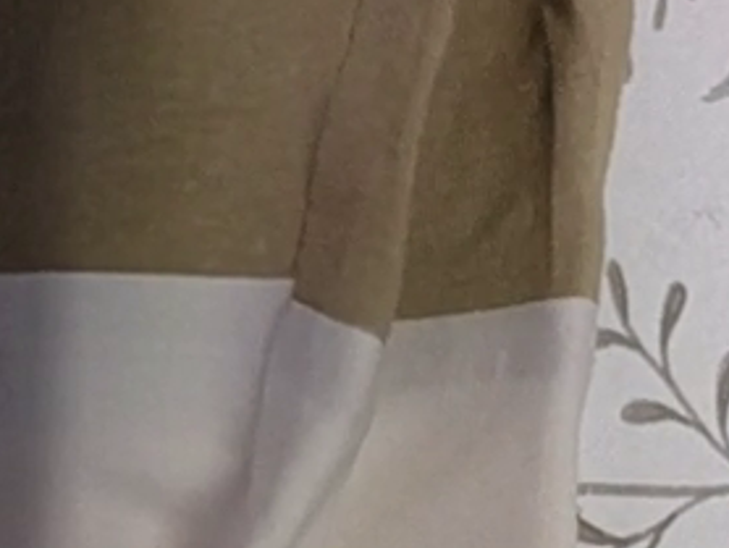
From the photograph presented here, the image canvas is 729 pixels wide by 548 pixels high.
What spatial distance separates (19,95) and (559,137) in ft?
0.23

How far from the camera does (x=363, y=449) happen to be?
10.7 cm

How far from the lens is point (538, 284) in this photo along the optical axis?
0.11 m

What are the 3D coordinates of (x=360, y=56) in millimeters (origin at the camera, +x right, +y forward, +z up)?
(0, 111, 27)

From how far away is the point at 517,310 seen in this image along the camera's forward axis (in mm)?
108

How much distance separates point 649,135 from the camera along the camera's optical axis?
11.3 centimetres

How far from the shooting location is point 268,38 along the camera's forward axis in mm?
111

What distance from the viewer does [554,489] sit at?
106 millimetres

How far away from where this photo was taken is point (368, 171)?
108 mm

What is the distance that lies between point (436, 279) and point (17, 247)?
0.05m

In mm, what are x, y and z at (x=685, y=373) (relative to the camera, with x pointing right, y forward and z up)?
(41, 109, -12)

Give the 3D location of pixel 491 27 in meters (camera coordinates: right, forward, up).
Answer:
(0.017, 0.111, 0.031)

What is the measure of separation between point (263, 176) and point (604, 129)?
0.144ft

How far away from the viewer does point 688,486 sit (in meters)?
0.11

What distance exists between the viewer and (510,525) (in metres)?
0.10

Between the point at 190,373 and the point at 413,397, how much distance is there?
27mm

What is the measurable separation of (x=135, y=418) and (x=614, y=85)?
74 millimetres

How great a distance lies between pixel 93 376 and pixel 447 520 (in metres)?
0.05
